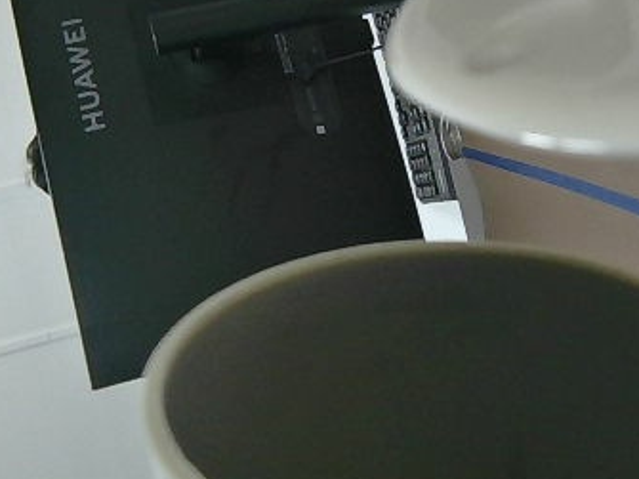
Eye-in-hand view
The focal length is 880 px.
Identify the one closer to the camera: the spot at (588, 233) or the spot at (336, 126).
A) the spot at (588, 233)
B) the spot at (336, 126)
A
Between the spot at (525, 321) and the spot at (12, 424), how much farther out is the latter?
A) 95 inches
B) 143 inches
A
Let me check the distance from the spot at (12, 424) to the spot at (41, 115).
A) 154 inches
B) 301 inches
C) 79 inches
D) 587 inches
C
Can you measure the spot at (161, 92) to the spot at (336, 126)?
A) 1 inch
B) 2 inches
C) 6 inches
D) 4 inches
C
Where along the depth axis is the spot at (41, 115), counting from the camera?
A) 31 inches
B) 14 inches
A
